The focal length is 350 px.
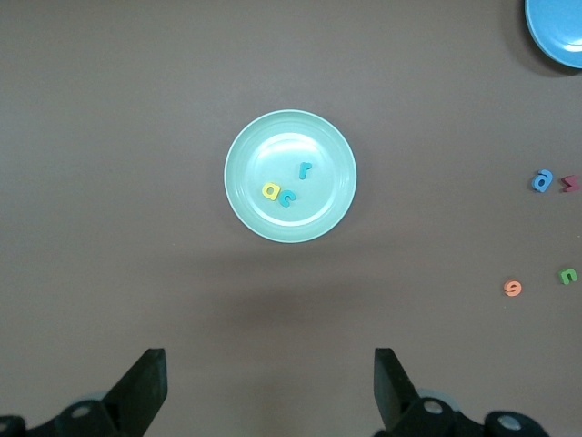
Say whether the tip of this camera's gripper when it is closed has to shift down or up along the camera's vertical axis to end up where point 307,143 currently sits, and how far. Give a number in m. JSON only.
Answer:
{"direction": "up", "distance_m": 0.183}

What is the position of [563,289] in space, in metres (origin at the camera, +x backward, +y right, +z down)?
(-0.591, 0.456, 0.113)

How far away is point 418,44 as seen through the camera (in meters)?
0.527

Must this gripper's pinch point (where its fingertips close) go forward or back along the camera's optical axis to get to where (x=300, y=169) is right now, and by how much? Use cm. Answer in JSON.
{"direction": "forward", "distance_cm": 37.7}

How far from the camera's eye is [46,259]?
1.834 feet

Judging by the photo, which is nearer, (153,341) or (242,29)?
(242,29)

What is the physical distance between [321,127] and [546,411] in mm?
637

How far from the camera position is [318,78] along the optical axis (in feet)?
1.740

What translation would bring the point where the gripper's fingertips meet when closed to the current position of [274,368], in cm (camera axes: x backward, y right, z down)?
(-43.3, -2.3, 18.5)

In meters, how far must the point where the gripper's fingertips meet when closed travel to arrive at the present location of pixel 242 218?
0.383

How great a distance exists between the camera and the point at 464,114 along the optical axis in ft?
1.787

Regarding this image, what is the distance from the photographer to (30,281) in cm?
56.4

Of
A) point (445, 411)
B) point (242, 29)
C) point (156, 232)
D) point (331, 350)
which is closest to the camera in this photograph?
point (445, 411)

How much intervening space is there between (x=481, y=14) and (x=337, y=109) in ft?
0.842

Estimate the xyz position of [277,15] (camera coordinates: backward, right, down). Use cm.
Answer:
(-51.5, -2.4, -30.4)

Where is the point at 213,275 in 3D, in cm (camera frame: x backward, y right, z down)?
(-57.0, -13.1, 8.6)

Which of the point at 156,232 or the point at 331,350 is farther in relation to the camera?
the point at 331,350

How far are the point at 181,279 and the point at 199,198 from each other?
134mm

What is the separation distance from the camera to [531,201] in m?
0.568

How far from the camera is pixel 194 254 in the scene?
56.5 cm

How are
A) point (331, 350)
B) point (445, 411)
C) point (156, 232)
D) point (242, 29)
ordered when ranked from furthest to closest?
point (331, 350)
point (156, 232)
point (242, 29)
point (445, 411)

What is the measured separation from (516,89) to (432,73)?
0.137 metres

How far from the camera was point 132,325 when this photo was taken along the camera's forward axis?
57.9 centimetres

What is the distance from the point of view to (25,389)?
1.934 ft

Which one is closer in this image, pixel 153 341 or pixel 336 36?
pixel 336 36

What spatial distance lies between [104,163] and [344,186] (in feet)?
1.218

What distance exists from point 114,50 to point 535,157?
67.0cm
